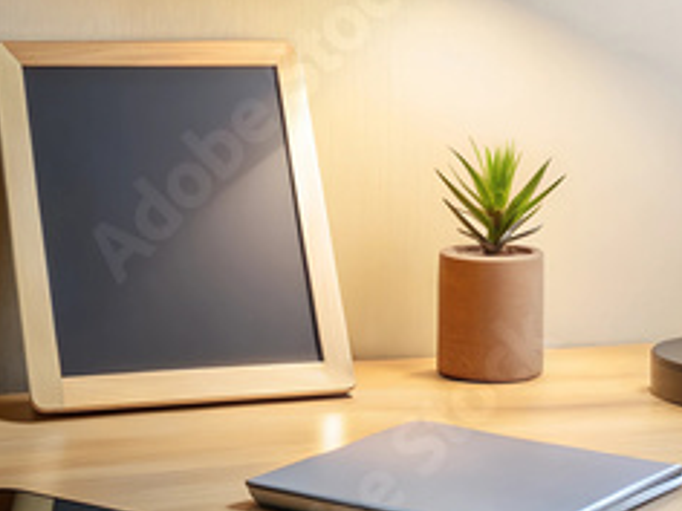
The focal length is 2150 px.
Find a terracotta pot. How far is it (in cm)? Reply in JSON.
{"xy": [489, 313], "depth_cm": 145.4}
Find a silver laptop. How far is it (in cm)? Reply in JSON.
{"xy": [466, 486], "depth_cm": 117.6}
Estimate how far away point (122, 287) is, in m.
1.407
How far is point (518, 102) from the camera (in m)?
1.558
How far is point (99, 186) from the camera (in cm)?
141.8
